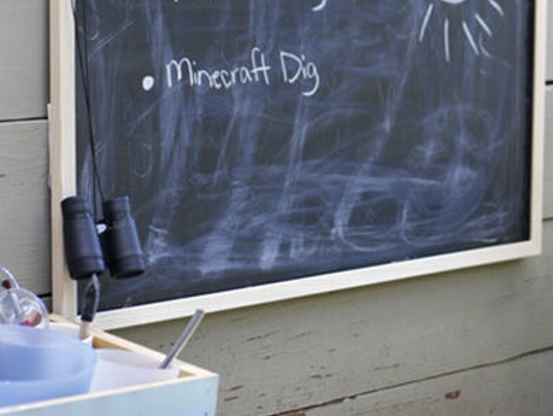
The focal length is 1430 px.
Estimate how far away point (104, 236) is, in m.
2.506
